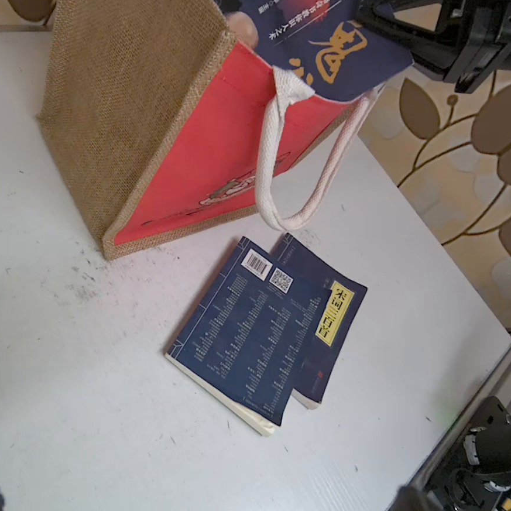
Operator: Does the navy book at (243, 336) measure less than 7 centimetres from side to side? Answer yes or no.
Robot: No.
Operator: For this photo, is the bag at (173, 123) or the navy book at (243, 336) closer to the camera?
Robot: The bag.
